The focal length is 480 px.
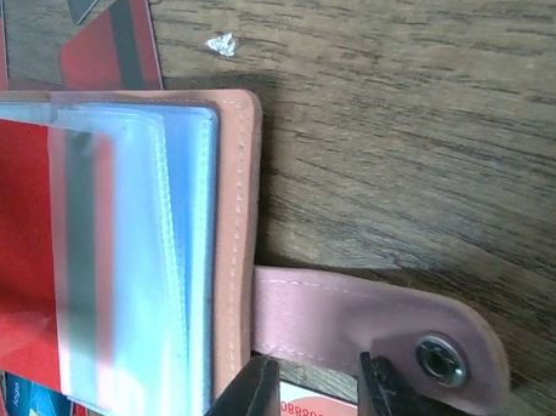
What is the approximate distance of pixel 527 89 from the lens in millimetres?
72

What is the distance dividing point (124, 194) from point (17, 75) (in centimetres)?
10.8

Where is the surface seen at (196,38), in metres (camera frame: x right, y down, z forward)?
(-0.021, -0.043, 0.123)

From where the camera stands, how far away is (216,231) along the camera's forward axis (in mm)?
108

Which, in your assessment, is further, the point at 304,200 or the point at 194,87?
the point at 194,87

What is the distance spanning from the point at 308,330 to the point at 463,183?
45 mm

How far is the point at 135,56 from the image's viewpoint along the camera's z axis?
141 millimetres

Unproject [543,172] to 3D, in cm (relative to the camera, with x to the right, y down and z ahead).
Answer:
(4.2, -0.6, 7.2)

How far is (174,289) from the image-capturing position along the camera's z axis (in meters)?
0.116

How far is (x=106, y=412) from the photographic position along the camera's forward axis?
14.7cm

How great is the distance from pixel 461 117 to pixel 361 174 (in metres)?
0.023

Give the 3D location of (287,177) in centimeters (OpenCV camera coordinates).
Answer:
(0.2, -0.7, 10.7)

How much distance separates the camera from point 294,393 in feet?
0.361

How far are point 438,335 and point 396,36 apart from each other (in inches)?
2.16

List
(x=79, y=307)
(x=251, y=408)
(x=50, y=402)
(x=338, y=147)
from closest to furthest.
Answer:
(x=251, y=408) → (x=338, y=147) → (x=79, y=307) → (x=50, y=402)

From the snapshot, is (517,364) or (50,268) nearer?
(517,364)

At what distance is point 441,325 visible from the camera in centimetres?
8.1

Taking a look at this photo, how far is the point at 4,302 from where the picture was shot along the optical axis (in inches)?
6.36

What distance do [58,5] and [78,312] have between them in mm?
104

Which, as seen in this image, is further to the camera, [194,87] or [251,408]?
[194,87]

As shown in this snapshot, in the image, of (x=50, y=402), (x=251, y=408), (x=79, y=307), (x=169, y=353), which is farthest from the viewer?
(x=50, y=402)

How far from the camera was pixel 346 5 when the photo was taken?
9.3cm
